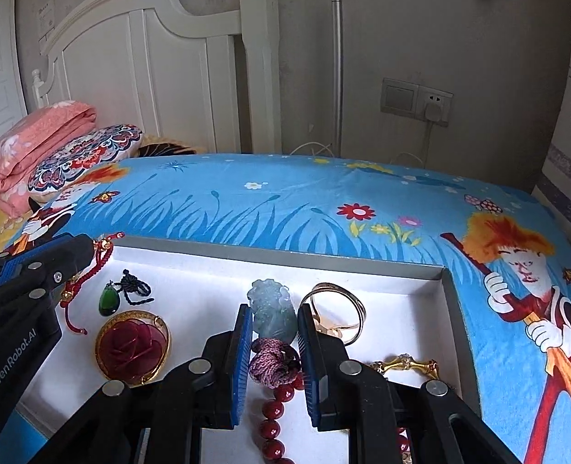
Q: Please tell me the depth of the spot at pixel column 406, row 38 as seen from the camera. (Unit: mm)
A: Close to 496 millimetres.
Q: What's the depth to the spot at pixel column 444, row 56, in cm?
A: Maybe 48.4 centimetres.
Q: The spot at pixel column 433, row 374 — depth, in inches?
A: Looks like 5.5 inches.
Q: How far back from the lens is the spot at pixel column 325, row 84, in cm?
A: Around 64.1 centimetres.
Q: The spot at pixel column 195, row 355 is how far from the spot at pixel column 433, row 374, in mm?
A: It's about 151 millimetres.
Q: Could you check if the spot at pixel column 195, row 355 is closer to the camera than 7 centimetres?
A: no
